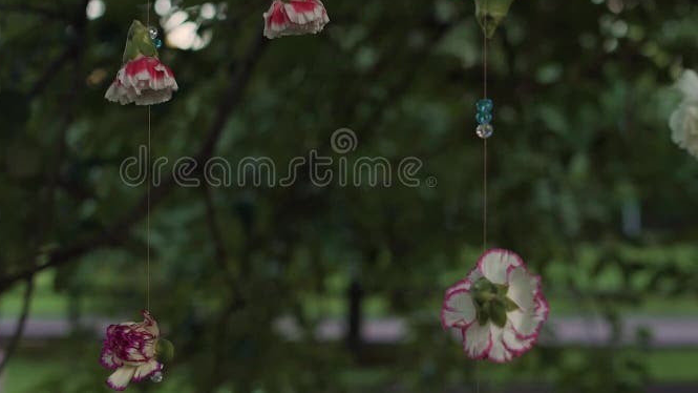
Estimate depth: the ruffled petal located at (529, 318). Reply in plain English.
Along the camera's viewing axis, the ruffled petal located at (529, 318) is 31.9 in out.
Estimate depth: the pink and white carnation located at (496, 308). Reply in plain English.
Along the camera's viewing axis, the pink and white carnation located at (496, 308) is 31.7 in out.
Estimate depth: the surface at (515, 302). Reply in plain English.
Along the camera's viewing axis, the surface at (515, 302) is 31.9 in out.
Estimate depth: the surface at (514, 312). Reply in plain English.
Along the camera's viewing axis, the surface at (514, 312) is 31.9 in out.
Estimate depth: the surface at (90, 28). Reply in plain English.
Along the camera's viewing axis, the surface at (90, 28) is 48.6 in out.
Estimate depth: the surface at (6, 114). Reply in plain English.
Along the camera's viewing axis, the surface at (6, 114) is 45.5 in out.
